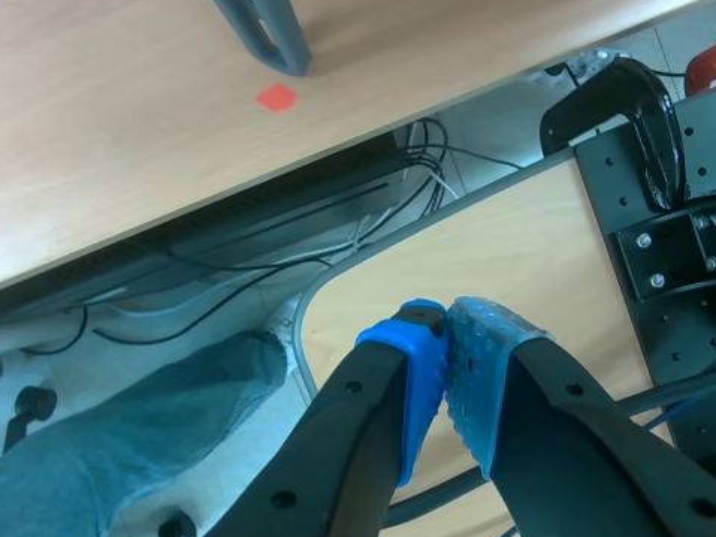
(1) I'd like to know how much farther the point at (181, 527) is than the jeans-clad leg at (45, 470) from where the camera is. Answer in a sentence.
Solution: From the camera, the point at (181, 527) is more distant than the jeans-clad leg at (45, 470) by 492 mm.
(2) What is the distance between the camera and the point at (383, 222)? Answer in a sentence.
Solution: Relative to the camera, the point at (383, 222) sits at a depth of 1070 mm.
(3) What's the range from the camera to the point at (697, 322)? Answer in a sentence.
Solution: The z-distance from the camera to the point at (697, 322) is 414 mm.
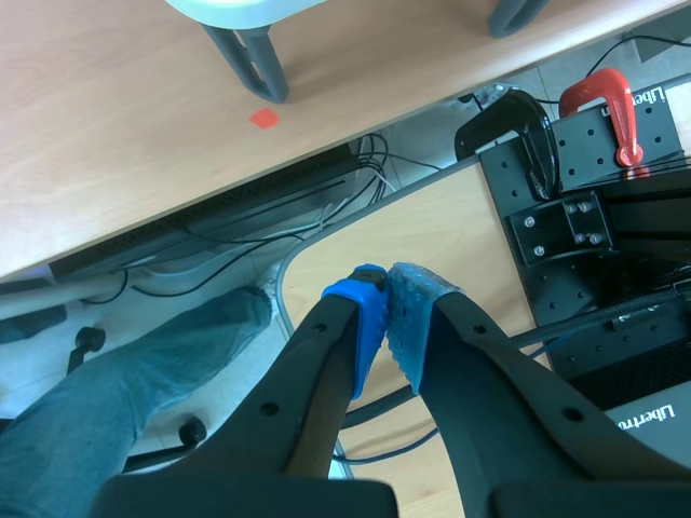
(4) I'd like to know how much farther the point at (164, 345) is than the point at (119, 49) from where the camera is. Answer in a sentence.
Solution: From the camera, the point at (164, 345) is more distant than the point at (119, 49) by 344 mm.
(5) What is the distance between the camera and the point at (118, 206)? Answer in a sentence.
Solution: Relative to the camera, the point at (118, 206) sits at a depth of 443 mm.
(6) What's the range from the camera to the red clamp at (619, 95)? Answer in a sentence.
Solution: The z-distance from the camera to the red clamp at (619, 95) is 399 mm.
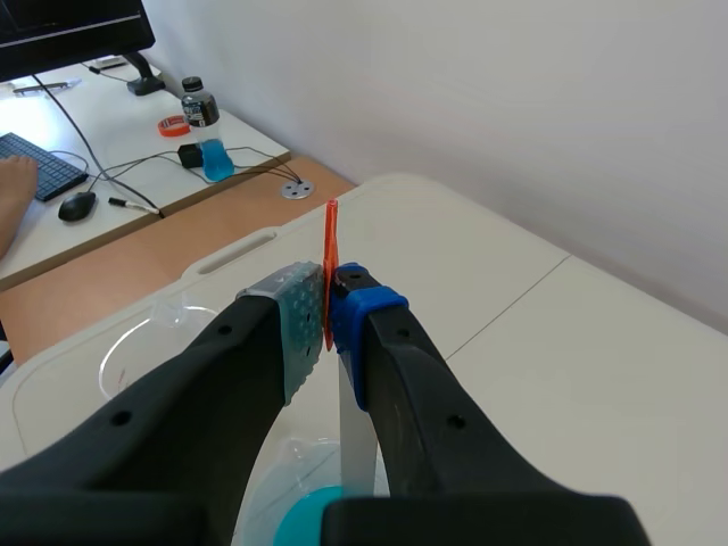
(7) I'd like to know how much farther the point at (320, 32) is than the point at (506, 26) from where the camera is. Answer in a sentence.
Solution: From the camera, the point at (320, 32) is more distant than the point at (506, 26) by 274 mm.
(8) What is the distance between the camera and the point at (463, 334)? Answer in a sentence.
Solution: Relative to the camera, the point at (463, 334) sits at a depth of 419 mm.
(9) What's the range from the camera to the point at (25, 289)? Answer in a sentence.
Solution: The z-distance from the camera to the point at (25, 289) is 811 mm.
